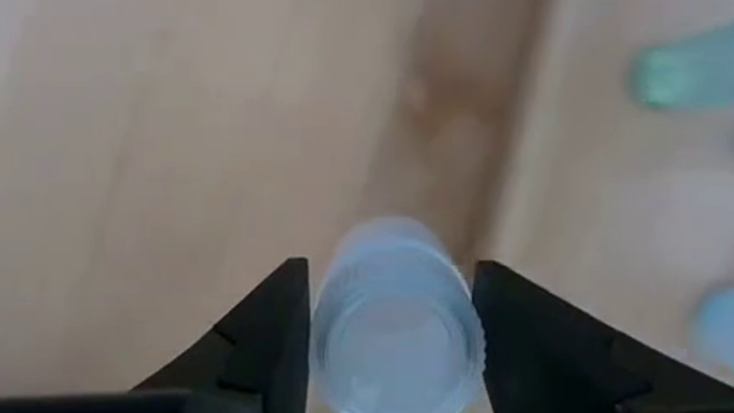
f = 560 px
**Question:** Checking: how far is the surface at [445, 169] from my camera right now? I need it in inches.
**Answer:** 9.4 inches

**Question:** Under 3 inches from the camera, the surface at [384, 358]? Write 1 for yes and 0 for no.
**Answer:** 0

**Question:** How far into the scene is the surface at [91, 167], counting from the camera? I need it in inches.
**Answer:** 8.3 inches

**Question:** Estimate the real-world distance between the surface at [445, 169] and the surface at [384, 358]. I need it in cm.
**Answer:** 15.0 centimeters

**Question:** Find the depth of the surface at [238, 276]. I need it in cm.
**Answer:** 22.5 centimeters

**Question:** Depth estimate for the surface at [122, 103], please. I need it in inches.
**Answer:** 8.3 inches

